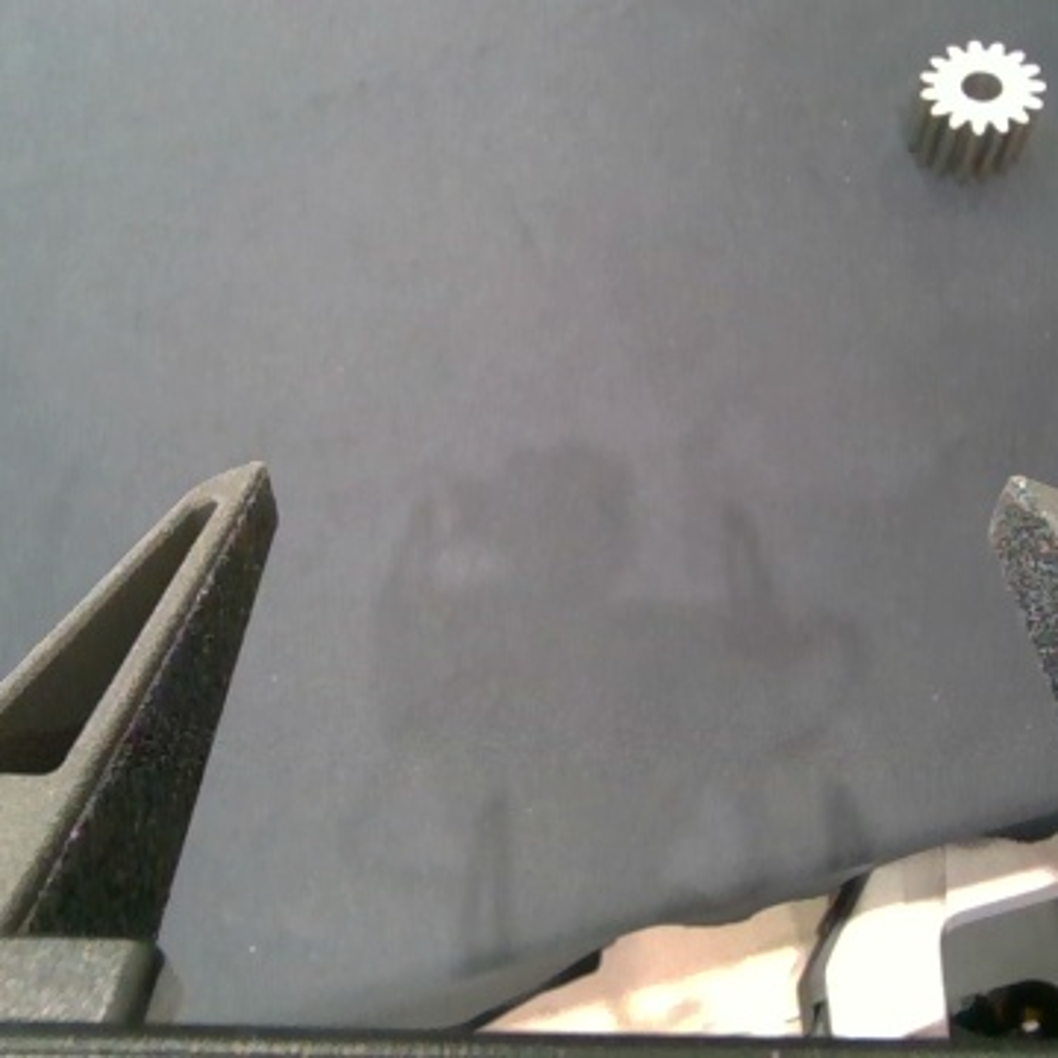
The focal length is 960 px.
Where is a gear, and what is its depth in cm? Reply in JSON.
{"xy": [983, 89], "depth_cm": 34.6}
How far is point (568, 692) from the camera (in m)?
0.304
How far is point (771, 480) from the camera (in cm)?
32.2
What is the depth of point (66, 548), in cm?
33.9
